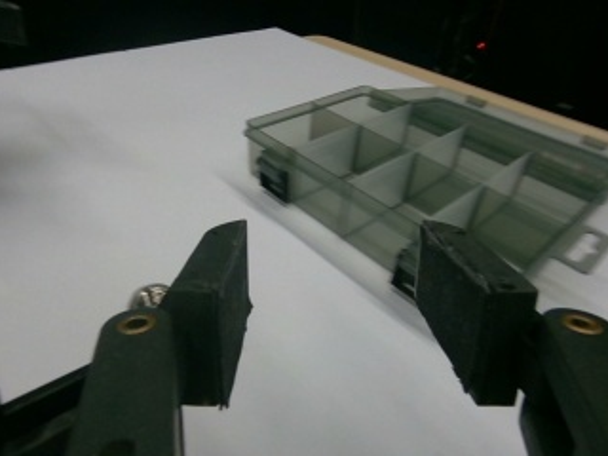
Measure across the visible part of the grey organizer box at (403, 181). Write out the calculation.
Real size ≈ 19.7 cm
Edges: (248, 127), (565, 238)
Apparent size = √((565 - 248)² + (238 - 127)²) = 336 px
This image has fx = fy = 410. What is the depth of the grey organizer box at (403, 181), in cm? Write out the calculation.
Depth = focal length · real size / apparent size = 410 · 19.7 / 336 = 24.0 cm
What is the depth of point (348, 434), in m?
0.164
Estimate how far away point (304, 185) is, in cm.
25.9
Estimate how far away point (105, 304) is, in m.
0.207
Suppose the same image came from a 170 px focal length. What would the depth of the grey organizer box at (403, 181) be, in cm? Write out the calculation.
Depth = focal length · real size / apparent size = 170 · 19.7 / 336 = 10.0 cm
